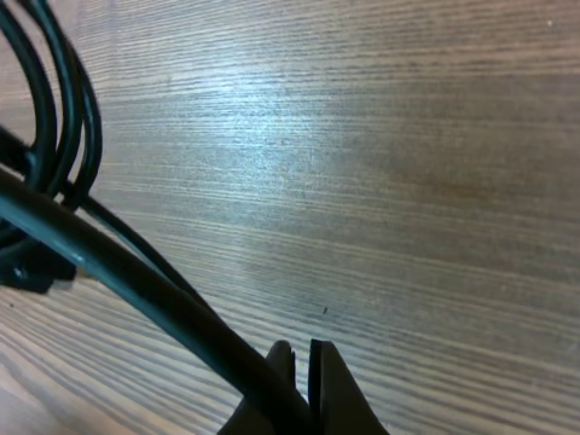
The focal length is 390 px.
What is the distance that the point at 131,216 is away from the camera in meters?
0.28

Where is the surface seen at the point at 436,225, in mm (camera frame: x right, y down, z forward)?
(68, 4, 177)

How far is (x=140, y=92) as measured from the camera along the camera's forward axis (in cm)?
27.5

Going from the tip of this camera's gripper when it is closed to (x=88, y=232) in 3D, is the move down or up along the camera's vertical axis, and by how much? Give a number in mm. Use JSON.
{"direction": "up", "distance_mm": 32}

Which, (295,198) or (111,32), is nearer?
(295,198)

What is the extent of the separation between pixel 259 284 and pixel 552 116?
0.543ft

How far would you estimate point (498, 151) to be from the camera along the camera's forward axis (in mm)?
163

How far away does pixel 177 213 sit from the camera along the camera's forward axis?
260mm

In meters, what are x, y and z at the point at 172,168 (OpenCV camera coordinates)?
(-0.077, -0.032, 0.261)

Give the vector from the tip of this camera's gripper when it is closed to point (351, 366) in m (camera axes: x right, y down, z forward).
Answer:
(0.028, 0.042, 0.106)

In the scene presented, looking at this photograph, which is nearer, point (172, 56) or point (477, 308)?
point (477, 308)

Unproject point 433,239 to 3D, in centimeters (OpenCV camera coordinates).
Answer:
(6.6, 1.0, 17.8)

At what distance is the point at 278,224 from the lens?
0.22 metres

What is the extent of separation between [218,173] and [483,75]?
15.3 centimetres

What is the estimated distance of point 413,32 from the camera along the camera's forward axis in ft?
0.59

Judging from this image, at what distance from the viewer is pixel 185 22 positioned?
0.25 m

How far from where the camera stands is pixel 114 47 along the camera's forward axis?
0.948 feet

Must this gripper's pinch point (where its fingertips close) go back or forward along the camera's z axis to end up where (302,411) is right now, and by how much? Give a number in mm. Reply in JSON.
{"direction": "back", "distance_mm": 30}

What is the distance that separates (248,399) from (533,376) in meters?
0.15

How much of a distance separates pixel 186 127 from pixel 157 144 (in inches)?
1.11

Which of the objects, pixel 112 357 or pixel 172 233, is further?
pixel 112 357

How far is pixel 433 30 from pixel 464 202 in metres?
0.08

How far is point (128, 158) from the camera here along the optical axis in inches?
11.16

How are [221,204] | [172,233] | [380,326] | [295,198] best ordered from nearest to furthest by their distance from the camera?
[380,326] < [295,198] < [221,204] < [172,233]

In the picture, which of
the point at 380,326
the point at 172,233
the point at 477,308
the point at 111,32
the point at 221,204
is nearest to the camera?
the point at 477,308

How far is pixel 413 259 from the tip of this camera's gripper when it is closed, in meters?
0.10
